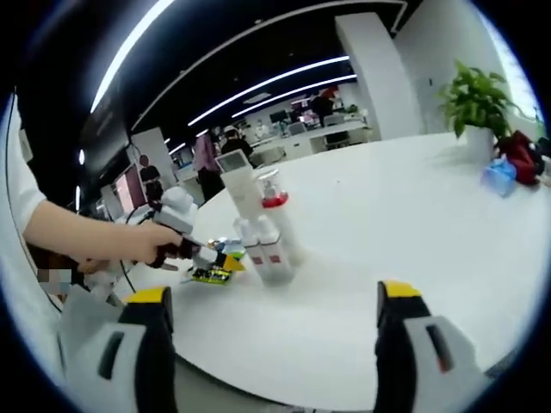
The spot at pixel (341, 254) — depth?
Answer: I'd say 11 in.
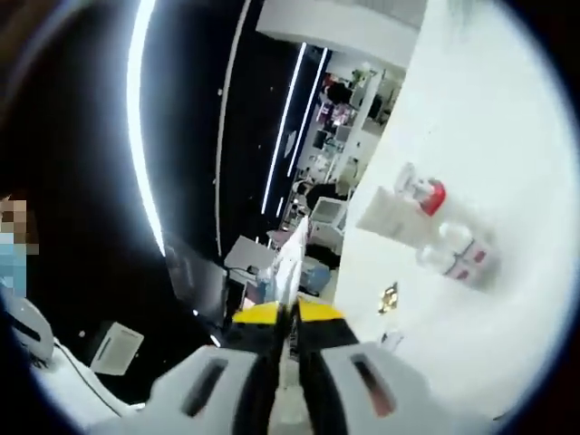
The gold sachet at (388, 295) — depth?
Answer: I'd say 14 in.
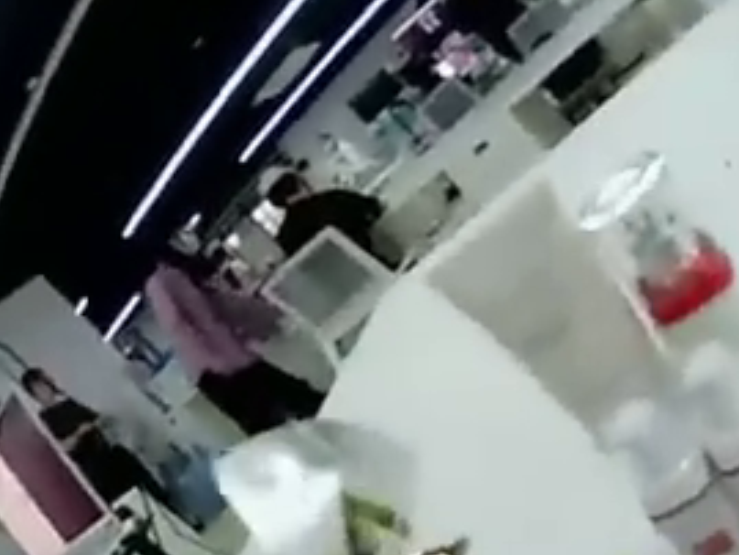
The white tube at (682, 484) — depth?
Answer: I'd say 6 in.
